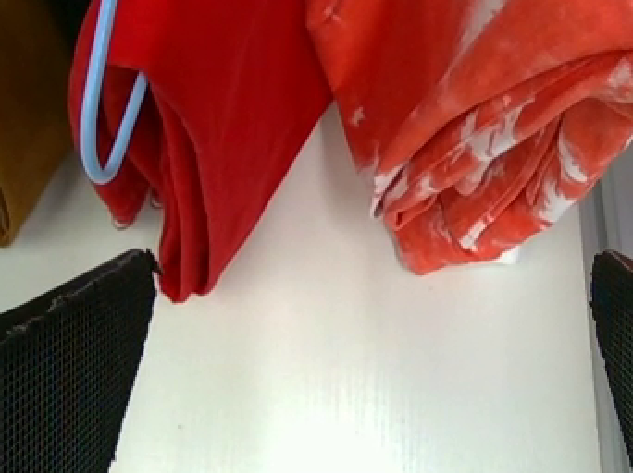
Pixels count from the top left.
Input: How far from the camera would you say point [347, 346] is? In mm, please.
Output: 480
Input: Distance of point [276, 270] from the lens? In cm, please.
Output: 48.7
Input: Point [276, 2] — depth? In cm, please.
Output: 36.0
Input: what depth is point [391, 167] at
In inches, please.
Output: 15.7
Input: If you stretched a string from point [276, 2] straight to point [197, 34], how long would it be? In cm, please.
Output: 12.8
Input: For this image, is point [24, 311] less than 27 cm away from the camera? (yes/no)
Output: Yes
